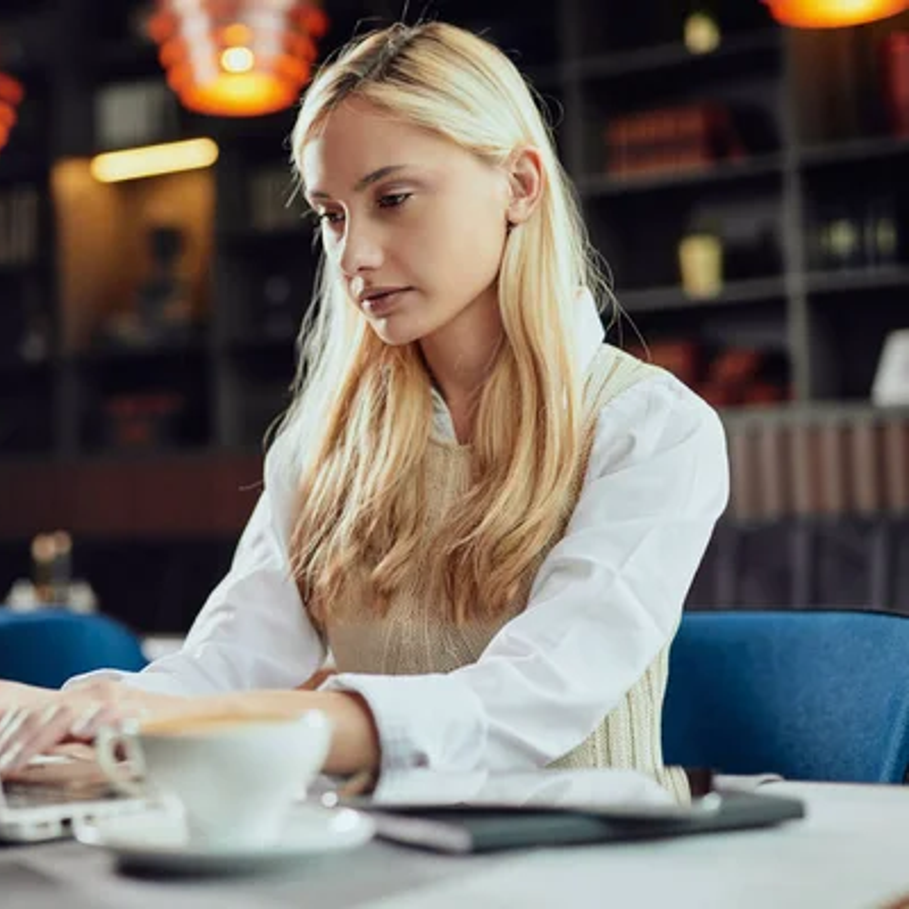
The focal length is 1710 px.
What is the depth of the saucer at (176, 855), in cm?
84.5
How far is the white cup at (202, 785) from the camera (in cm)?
82.8
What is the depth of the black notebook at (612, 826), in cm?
88.0
